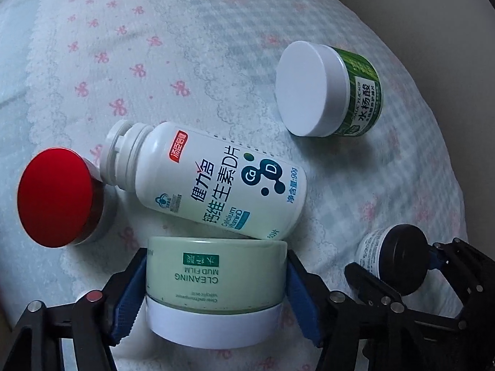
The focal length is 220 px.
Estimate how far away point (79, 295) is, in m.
0.113
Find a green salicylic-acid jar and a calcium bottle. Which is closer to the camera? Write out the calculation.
Green salicylic-acid jar: at (213, 293), depth ≈ 7.3 cm
Calcium bottle: at (185, 172), depth ≈ 9.5 cm
Depths: 7.3 < 9.5
Closer to the camera: green salicylic-acid jar
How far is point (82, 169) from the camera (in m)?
0.093
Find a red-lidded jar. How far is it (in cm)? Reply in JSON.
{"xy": [64, 201], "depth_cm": 8.9}
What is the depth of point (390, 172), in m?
0.162
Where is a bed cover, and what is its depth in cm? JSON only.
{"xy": [63, 56], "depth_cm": 13.5}
